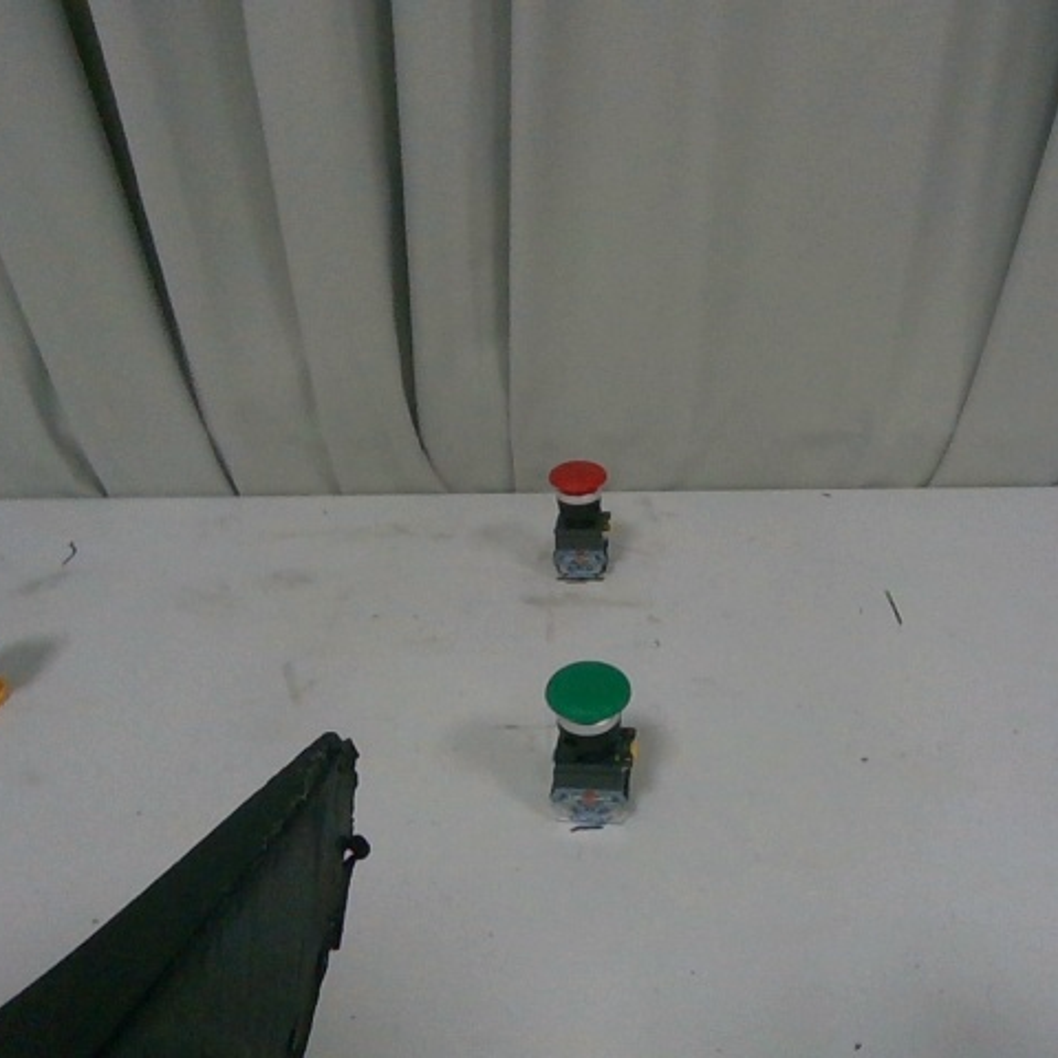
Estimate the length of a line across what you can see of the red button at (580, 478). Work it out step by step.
True size ~ 3.7 cm
Edge pixels: (549, 478), (607, 478)
Size in the image = 607 - 549 = 58 px
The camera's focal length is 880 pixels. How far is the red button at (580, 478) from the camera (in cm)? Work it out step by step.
Depth = focal length * true size / size in the image = 880 * 3.7 / 58 = 56.1 cm
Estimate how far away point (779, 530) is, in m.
0.653
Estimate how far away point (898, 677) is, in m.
0.508
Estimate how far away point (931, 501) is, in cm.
69.0
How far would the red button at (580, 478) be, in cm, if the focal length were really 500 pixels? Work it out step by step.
Depth = focal length * true size / size in the image = 500 * 3.7 / 58 = 31.9 cm
